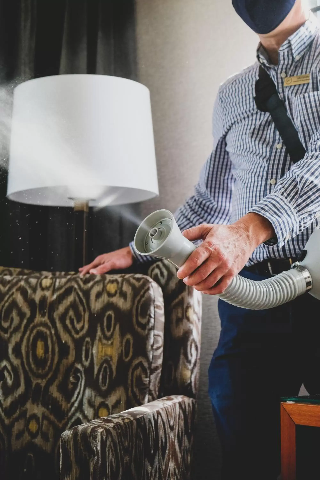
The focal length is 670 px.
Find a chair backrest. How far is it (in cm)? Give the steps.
Position in the image: (179, 332)
Endpoints: (170, 264), (184, 394)
Span in the image = √((184 − 170)² + (394 − 264)²) = 131 px
Physical span ≈ 35.3 cm
Distance = focal length × physical span ÷ span in the image = 670 × 35.3 ÷ 131 = 180.5 cm
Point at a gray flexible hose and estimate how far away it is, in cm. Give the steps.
Position in the image: (267, 290)
Endpoints: (219, 297), (310, 281)
Span in the image = √((310 − 219)² + (297 − 281)²) = 92 px
Physical span ≈ 18.8 cm
Distance = focal length × physical span ÷ span in the image = 670 × 18.8 ÷ 92 = 136.9 cm
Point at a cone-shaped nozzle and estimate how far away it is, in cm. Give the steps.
Position in the image: (162, 239)
Endpoints: (141, 223), (188, 257)
Span in the image = √((188 − 141)² + (257 − 223)²) = 58 px
Physical span ≈ 10.9 cm
Distance = focal length × physical span ÷ span in the image = 670 × 10.9 ÷ 58 = 125.9 cm
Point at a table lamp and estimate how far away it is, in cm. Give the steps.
Position in the image: (82, 143)
Endpoints: (11, 142), (154, 143)
Span in the image = √((154 − 11)² + (143 − 142)²) = 143 px
Physical span ≈ 41.4 cm
Distance = focal length × physical span ÷ span in the image = 670 × 41.4 ÷ 143 = 194.0 cm
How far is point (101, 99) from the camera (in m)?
1.928
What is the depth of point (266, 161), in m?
1.638
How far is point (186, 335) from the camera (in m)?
1.776
